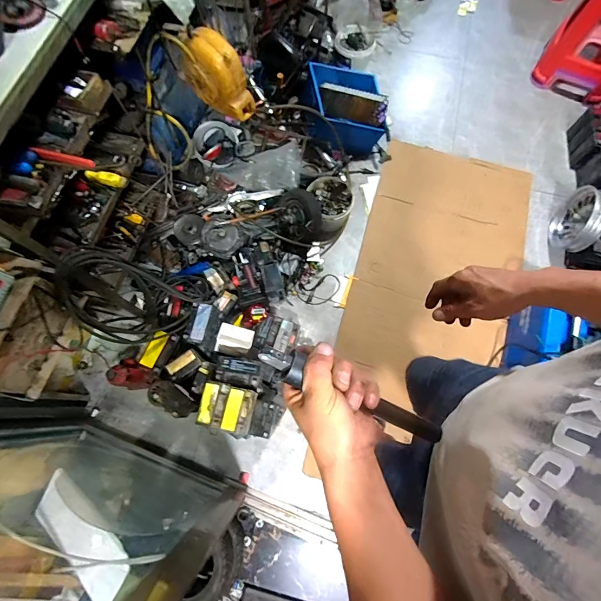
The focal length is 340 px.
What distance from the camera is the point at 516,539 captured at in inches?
8.80

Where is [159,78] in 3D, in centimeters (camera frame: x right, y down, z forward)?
(-52.4, -82.6, 125.6)

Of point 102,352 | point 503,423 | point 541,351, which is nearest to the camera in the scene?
point 503,423

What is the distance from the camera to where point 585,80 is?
1756mm

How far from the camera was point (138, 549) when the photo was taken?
0.928 m

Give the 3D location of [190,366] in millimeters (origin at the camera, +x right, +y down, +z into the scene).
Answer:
(-385, 232, 1177)

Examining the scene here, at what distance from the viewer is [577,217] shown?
4.720ft

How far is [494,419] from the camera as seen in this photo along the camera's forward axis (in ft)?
1.085

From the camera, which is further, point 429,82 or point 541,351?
point 429,82

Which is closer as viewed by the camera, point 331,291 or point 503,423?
point 503,423

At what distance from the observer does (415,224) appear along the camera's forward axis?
159.3 centimetres

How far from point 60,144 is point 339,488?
968 mm

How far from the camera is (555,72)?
1758mm

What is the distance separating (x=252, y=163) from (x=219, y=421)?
106.0 centimetres

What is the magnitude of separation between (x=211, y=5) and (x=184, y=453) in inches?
66.86

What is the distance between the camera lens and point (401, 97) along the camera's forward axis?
1.748 metres

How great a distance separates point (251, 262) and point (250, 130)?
2.360 feet

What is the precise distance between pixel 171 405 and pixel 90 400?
1.589 feet

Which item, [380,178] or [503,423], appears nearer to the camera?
[503,423]

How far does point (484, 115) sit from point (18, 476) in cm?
240.9

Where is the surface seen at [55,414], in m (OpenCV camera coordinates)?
(-0.827, 0.385, 1.138)

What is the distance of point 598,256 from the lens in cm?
138.4

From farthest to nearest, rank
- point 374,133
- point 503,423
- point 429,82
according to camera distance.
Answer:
point 429,82 → point 374,133 → point 503,423
